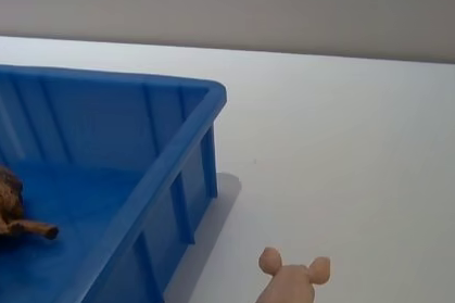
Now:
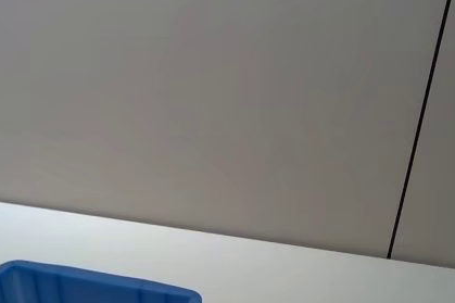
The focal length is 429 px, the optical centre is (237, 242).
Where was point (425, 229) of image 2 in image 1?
out of view
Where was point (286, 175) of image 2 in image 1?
out of view
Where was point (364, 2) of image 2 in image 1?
out of view
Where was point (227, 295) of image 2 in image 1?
[259, 113]
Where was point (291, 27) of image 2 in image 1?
out of view
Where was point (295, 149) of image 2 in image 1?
out of view
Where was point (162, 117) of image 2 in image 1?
out of view
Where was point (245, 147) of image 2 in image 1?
out of view
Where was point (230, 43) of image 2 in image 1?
out of view
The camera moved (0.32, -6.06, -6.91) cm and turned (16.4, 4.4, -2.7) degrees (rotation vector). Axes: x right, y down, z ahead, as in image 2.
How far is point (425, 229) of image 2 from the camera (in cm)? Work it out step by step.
In image 1: out of view, so can't triangulate
Depth ≈ 53.7 cm
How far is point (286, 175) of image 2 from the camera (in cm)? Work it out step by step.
In image 1: out of view, so can't triangulate
Depth ≈ 54.5 cm
